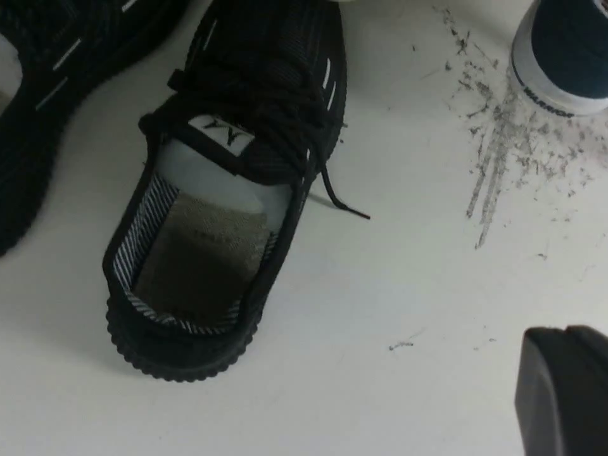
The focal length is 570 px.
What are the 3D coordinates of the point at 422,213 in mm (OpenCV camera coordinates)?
(82, -10, 392)

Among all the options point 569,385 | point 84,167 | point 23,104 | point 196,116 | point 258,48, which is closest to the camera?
point 569,385

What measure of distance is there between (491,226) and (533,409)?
1.057 ft

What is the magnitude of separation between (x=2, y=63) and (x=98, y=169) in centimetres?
7.7

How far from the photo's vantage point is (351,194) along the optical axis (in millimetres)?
388

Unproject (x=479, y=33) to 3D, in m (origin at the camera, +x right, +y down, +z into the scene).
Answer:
(0.133, -0.147, 0.433)

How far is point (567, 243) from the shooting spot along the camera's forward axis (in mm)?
404

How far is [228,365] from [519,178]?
9.64 inches

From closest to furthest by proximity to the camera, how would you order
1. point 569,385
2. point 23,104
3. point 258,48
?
point 569,385, point 23,104, point 258,48

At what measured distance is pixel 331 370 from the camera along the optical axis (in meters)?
0.358

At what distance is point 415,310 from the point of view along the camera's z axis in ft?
1.234

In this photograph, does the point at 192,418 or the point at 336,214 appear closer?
the point at 192,418

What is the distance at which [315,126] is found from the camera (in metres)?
0.321

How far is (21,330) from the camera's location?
13.30 inches

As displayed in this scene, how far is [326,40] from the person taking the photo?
360 mm

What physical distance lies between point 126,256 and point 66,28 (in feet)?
0.404

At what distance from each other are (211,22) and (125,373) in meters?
0.217

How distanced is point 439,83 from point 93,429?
12.63 inches

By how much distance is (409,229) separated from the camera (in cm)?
38.8

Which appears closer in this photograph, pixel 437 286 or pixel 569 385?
pixel 569 385

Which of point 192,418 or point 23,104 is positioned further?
point 192,418

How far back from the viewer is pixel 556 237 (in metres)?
0.403

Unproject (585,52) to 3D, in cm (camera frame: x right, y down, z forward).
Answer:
(14.2, -8.8, 28.6)
